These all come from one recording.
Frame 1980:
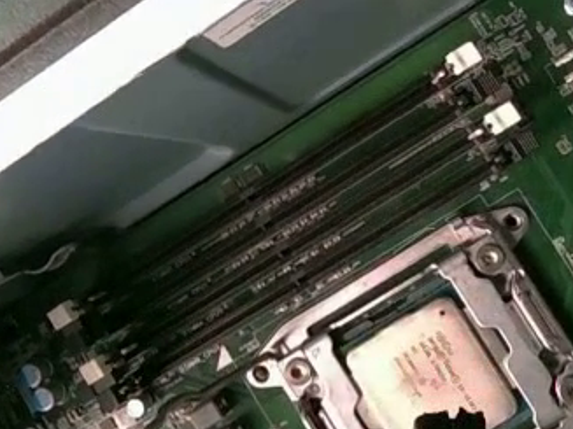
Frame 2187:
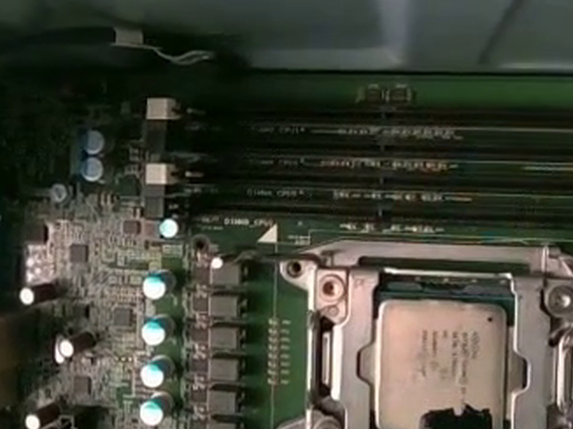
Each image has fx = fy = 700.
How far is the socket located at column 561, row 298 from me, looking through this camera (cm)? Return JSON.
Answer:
{"estimate_cm": 20.5}
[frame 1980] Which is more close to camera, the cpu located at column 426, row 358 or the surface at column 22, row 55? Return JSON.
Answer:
{"estimate": "surface at column 22, row 55"}
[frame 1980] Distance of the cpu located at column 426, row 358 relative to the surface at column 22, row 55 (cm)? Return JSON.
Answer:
{"estimate_cm": 16.3}
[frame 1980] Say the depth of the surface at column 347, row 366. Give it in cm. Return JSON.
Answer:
{"estimate_cm": 21.7}
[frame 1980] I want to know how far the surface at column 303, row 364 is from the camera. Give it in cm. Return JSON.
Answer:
{"estimate_cm": 21.8}
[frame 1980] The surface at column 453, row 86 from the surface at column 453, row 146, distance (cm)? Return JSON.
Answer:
{"estimate_cm": 1.8}
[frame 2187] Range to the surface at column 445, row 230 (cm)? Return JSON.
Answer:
{"estimate_cm": 21.4}
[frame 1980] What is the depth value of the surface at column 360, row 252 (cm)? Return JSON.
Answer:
{"estimate_cm": 21.7}
